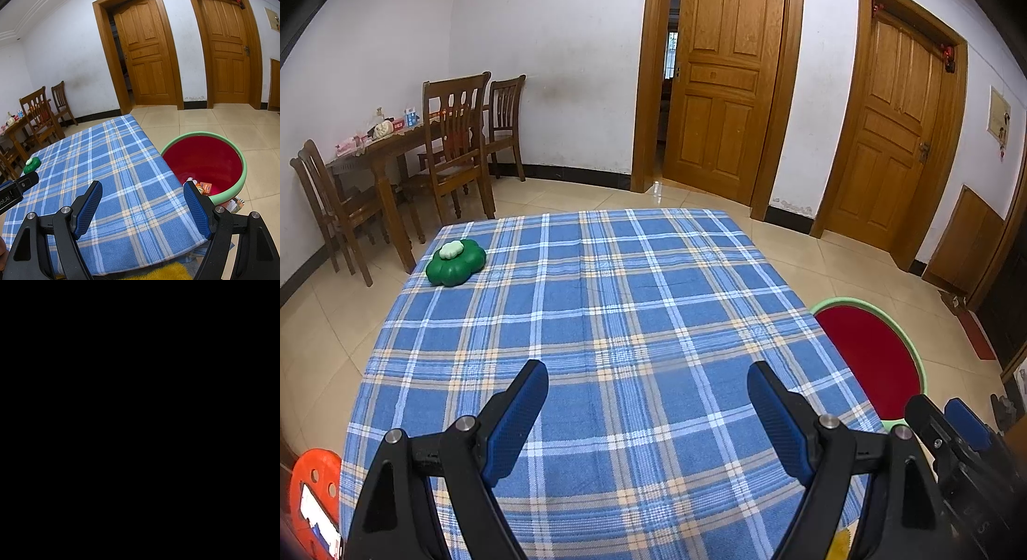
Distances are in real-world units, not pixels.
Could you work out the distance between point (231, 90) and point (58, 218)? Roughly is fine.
Approximately 8 feet
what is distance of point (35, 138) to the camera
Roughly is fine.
Approximately 4 feet
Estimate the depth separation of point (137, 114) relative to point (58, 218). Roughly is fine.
Approximately 7 feet
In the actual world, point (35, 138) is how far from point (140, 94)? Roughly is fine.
Approximately 6 feet
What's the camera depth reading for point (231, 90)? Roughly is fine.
Approximately 5 feet
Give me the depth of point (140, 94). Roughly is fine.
Approximately 7 feet
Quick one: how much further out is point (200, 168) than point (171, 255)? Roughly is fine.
Approximately 1 foot
